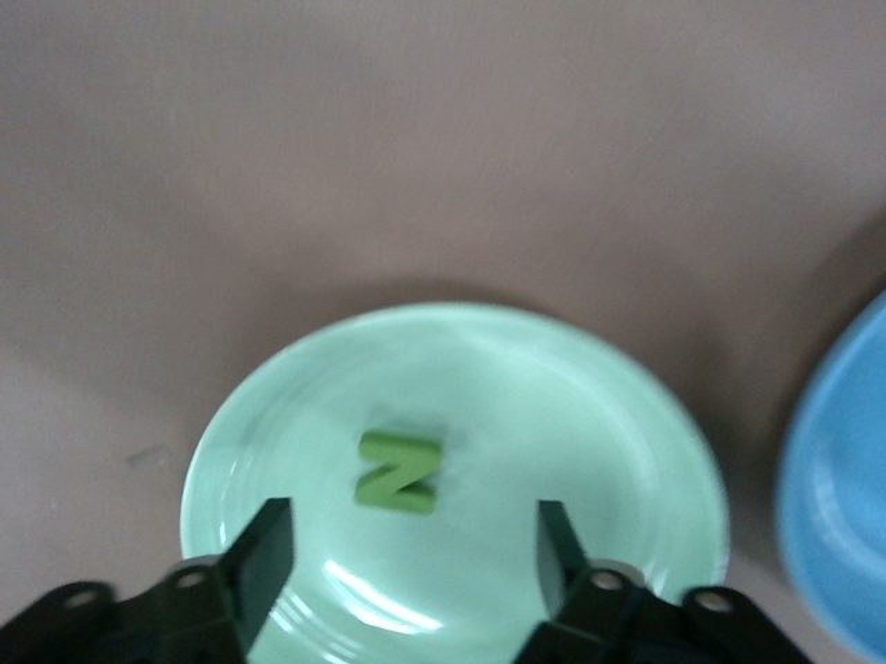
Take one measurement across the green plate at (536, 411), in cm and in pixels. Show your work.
Actual size ~ 18.3 cm
Edges: (186, 483), (720, 483)
Size in the image = 720 - 186 = 534 px
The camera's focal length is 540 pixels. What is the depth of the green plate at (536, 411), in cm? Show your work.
Distance = focal length * actual size / size in the image = 540 * 18.3 / 534 = 18.5 cm
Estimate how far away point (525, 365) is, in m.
0.191
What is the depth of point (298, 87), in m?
0.171
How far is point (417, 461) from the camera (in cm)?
19.9
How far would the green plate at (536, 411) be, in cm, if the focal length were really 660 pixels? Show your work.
Distance = focal length * actual size / size in the image = 660 * 18.3 / 534 = 22.6 cm
